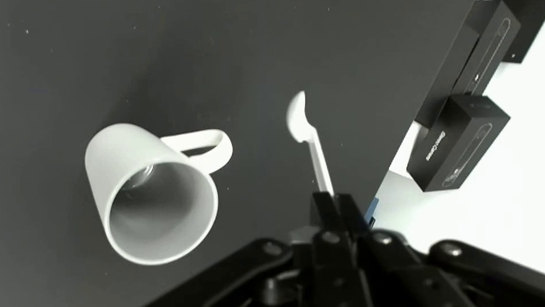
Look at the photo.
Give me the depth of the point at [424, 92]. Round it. Seen from the camera, the point at [424, 92] lies at a depth of 61cm.
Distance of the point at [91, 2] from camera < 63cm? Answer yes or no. Yes
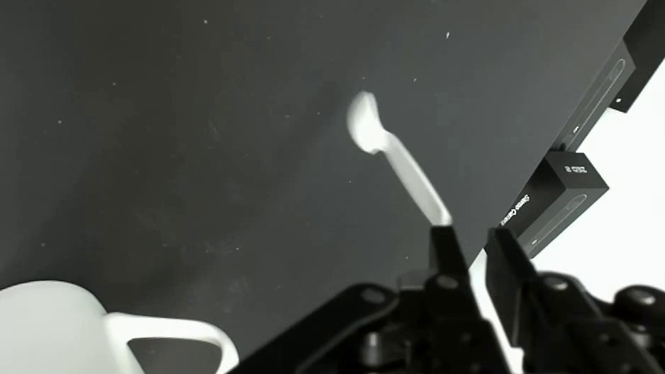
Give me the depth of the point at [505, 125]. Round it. Seen from the camera, the point at [505, 125] lies at a depth of 45cm.
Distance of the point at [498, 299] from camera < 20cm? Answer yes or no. Yes
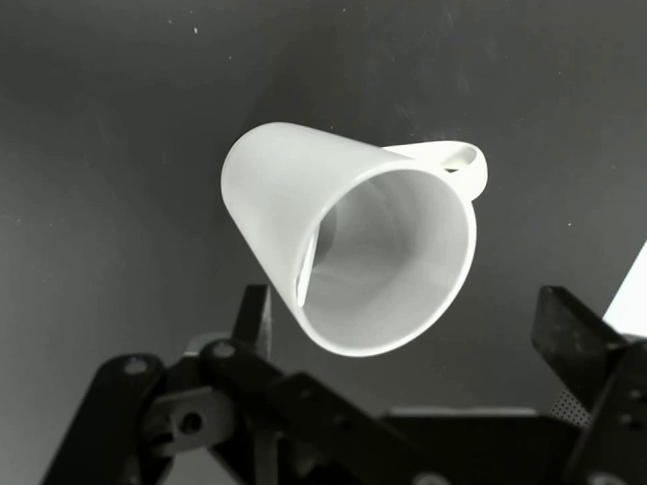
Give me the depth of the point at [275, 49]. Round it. Seen from the camera, the point at [275, 49] lies at a depth of 27cm.
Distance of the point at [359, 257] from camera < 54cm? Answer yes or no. Yes
